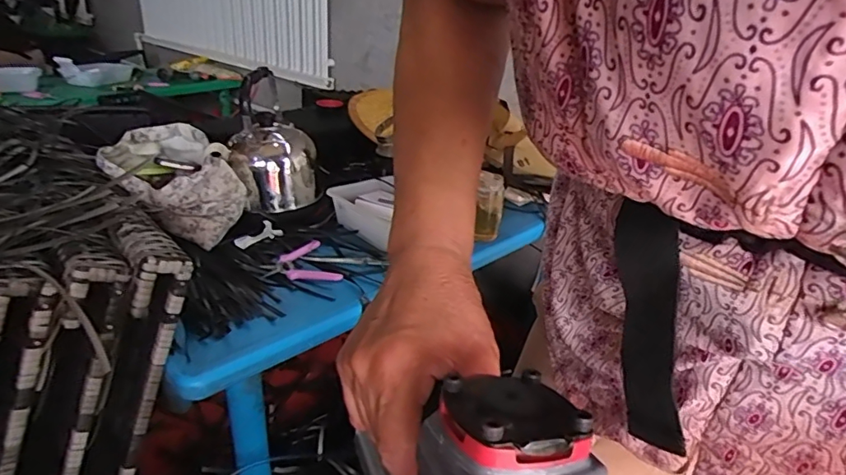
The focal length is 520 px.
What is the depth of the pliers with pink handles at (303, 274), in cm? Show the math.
Edge pixels: (264, 275), (343, 277)
Physical size ≈ 15.1 cm
Size in pixels = √((343 - 264)² + (277 - 275)²) = 79 px
Depth = focal length · physical size / size in pixels = 520 · 15.1 / 79 = 99.4 cm
